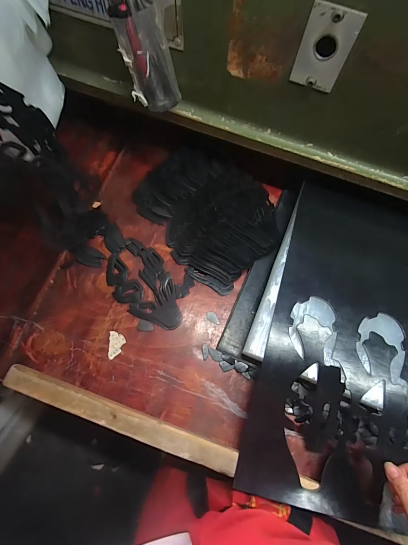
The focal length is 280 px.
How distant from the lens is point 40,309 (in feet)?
1.623

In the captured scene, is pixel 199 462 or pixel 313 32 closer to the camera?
pixel 313 32

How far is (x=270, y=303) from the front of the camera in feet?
1.480

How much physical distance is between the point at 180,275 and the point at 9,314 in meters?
0.300

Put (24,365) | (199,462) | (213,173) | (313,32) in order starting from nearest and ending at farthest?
(313,32)
(199,462)
(24,365)
(213,173)

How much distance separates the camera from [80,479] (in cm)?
114.4

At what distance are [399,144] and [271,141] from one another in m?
0.194

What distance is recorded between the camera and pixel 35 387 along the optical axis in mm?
429

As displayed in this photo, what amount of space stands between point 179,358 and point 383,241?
16.51 inches

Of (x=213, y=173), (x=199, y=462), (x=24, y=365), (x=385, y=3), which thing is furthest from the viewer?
(x=213, y=173)

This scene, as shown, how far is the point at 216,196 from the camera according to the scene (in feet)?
1.781

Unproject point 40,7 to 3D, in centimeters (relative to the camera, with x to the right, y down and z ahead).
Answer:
(-18.6, -30.0, 33.2)

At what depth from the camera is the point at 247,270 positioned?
0.525 meters

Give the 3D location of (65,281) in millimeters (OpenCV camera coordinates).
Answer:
(-247, 17, 509)

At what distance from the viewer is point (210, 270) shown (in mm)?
507

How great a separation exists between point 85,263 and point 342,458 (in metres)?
0.527

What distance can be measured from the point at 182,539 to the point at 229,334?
276 millimetres

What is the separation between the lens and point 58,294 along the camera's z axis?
0.503m

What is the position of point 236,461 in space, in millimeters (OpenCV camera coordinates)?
(47, 275, 397)

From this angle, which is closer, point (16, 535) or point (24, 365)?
point (24, 365)

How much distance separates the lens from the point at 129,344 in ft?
1.553

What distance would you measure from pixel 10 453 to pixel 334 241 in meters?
1.407

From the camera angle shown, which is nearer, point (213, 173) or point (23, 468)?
point (213, 173)
